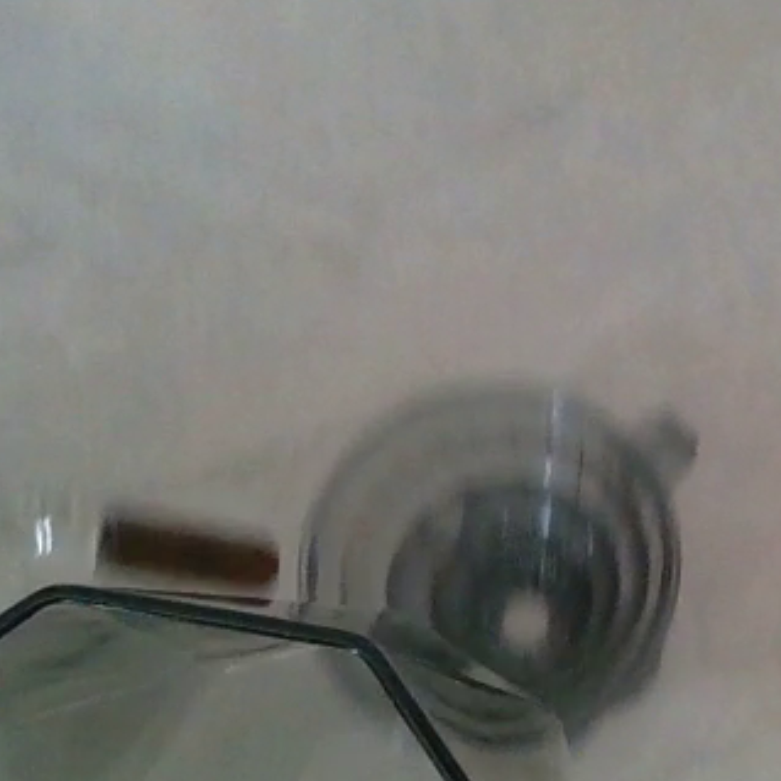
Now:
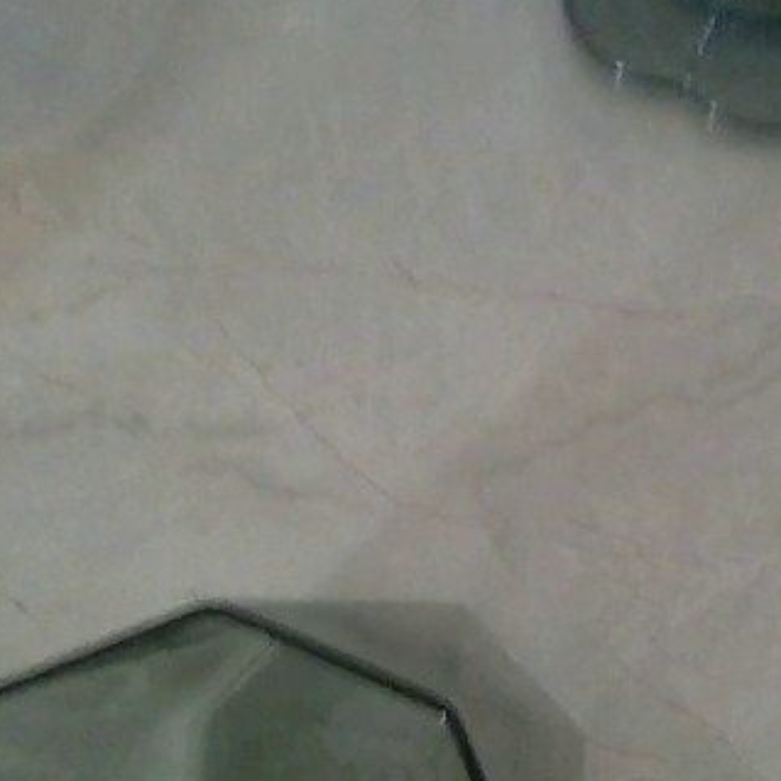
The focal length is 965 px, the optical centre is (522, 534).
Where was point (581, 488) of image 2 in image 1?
out of view
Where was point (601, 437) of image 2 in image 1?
out of view
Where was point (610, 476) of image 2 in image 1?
out of view
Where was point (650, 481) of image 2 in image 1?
out of view
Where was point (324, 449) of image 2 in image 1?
out of view
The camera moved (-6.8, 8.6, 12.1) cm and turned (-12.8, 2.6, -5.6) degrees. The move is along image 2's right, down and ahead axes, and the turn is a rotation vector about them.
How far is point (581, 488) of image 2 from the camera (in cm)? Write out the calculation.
Same point in image 1: out of view, so can't triangulate
Estimated depth ≈ 20.9 cm
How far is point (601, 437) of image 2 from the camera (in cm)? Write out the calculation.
Same point in image 1: out of view, so can't triangulate
Estimated depth ≈ 21.0 cm
